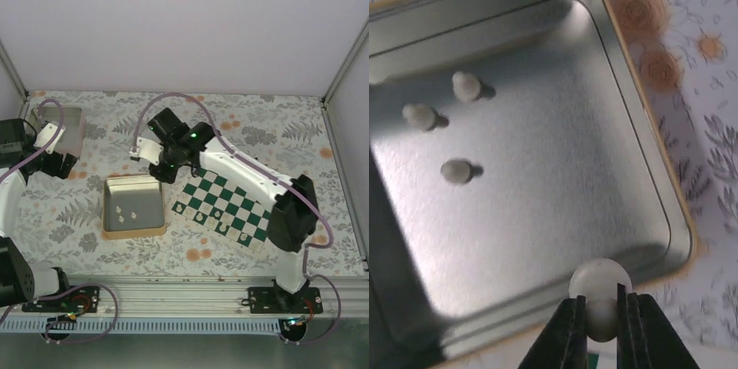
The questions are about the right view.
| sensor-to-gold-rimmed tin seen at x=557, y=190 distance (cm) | 26 |
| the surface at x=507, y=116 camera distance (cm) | 26 |
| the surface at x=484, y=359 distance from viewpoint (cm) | 26 |
